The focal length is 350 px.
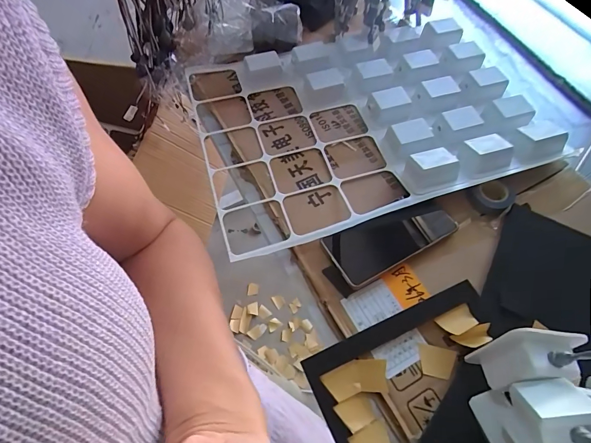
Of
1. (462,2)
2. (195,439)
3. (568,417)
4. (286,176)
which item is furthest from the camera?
(462,2)

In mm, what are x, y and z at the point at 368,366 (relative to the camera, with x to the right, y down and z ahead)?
(78, 155, 374)

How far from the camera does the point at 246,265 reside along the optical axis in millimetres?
1062

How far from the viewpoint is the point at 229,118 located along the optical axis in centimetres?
55.2

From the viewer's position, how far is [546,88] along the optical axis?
1.414 metres

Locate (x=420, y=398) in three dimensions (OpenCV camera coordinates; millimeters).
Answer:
(130, 184, 365)

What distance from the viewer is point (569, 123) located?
1371 millimetres

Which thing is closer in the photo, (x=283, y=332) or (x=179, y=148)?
(x=179, y=148)

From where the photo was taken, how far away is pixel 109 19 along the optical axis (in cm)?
54.7

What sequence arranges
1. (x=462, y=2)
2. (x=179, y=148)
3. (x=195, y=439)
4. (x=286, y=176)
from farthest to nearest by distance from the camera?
(x=462, y=2) > (x=179, y=148) > (x=286, y=176) > (x=195, y=439)

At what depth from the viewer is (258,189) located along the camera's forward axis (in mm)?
489

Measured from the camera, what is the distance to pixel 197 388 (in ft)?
0.723

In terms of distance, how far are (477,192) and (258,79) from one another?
0.373 m

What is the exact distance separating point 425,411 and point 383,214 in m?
0.223

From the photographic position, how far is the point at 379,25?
1.899ft

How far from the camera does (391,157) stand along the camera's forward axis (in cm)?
50.4

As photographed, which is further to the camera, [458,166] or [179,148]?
[179,148]

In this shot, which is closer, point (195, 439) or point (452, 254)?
point (195, 439)

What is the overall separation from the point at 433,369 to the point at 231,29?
57.8cm

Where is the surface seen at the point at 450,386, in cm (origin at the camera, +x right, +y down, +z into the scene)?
(16.4, 17.3, 36.9)

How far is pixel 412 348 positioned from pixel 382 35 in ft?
1.637

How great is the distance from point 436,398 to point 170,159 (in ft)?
2.176

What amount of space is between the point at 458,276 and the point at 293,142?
0.950 feet
